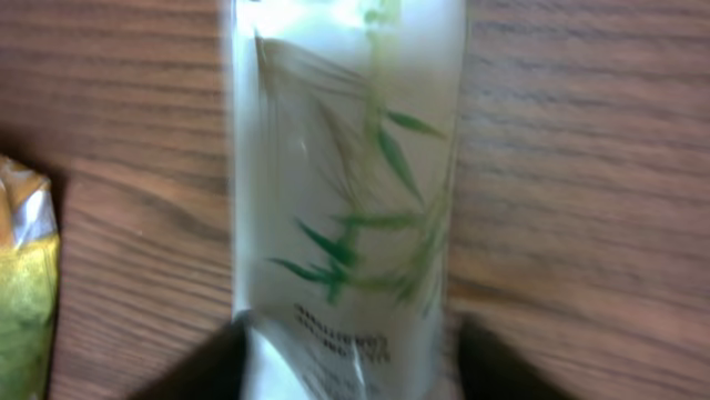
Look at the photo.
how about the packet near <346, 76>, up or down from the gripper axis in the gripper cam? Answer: Up.
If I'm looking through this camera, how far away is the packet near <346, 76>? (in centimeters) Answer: About 9.5 cm.
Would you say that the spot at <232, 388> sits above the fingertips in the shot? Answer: No.
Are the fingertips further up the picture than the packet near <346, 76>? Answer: No.
